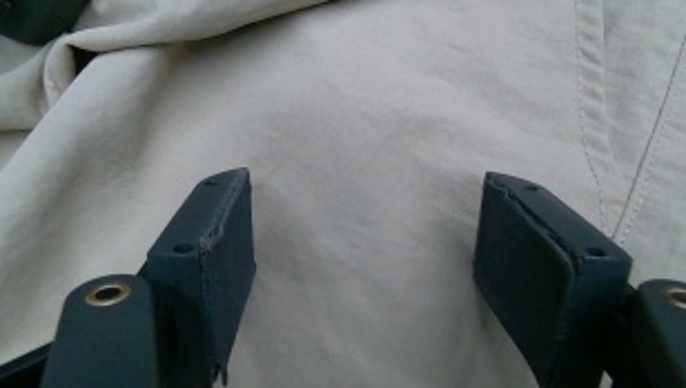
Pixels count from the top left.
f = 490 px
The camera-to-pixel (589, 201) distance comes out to 0.101 metres.
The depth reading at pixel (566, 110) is 0.113 metres.
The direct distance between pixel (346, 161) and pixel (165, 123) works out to 0.043 metres.
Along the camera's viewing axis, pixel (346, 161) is 0.103 metres out.
